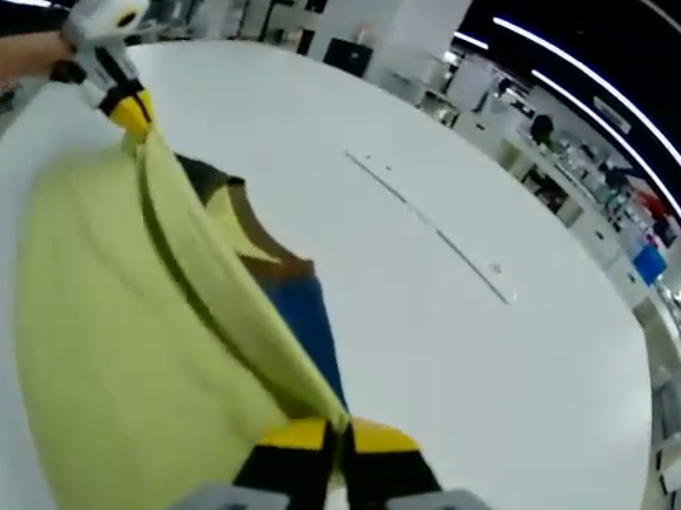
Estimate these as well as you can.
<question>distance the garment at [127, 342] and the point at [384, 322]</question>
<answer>~17.0 cm.</answer>
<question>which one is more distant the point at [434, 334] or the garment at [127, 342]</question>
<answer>The point at [434, 334].</answer>
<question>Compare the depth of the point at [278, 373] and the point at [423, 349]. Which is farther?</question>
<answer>The point at [423, 349].</answer>
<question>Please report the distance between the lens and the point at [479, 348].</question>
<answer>~21.6 cm.</answer>
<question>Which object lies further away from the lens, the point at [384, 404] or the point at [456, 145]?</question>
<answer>The point at [456, 145].</answer>
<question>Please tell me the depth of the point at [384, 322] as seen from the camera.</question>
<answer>~20.5 cm.</answer>
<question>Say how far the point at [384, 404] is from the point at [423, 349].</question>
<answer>~5.6 cm.</answer>
